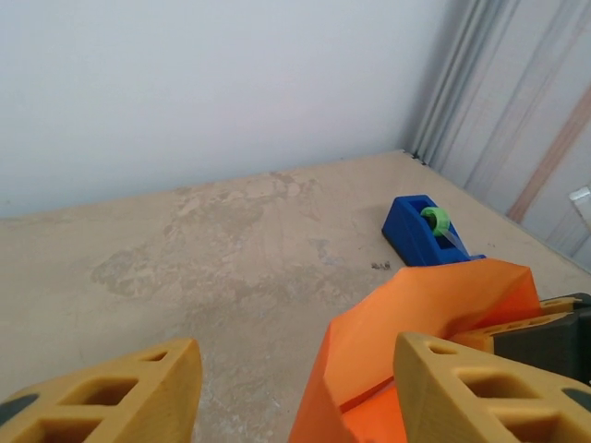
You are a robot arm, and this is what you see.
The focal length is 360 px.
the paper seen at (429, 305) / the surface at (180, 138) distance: 49.3 cm.
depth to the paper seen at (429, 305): 19.4 cm.
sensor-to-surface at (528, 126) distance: 67.0 cm.
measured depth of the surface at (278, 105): 64.3 cm.
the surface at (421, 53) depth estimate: 76.5 cm.
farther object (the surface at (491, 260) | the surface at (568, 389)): The surface at (491, 260).
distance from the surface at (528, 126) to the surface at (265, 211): 52.5 cm.
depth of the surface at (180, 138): 57.8 cm.
